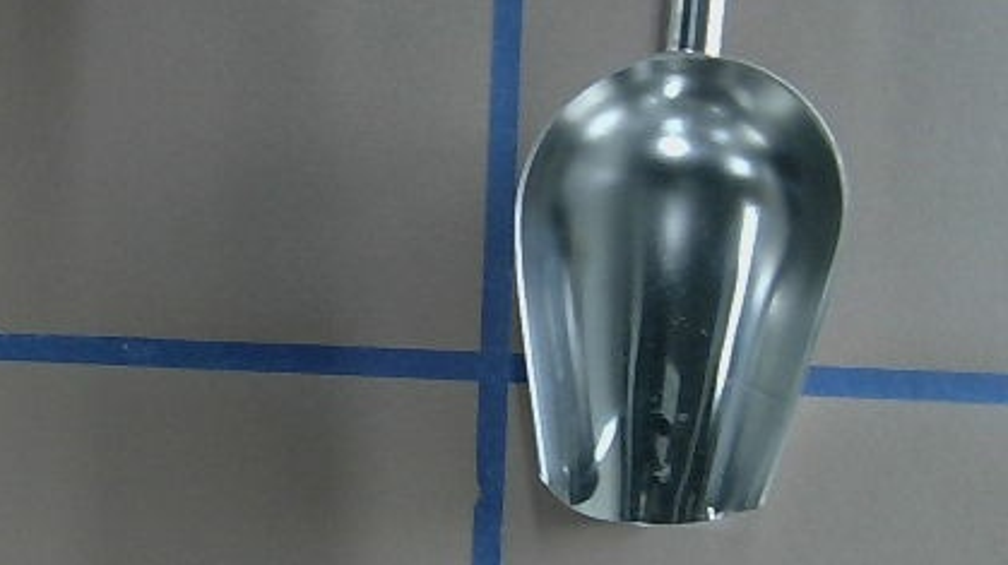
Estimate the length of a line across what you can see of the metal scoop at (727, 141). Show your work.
True span ~ 8.4 cm
Opposite edges: (542, 141), (831, 141)
Span in the image = 831 - 542 = 289 px
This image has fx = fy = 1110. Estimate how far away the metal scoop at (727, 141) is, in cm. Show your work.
Distance = focal length * true span / span in the image = 1110 * 8.4 / 289 = 32.3 cm
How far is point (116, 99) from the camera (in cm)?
39.1
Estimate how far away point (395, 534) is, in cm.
37.4
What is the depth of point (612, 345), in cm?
34.8
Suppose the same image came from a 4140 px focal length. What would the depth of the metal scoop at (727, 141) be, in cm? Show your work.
Distance = focal length * true span / span in the image = 4140 * 8.4 / 289 = 120.3 cm
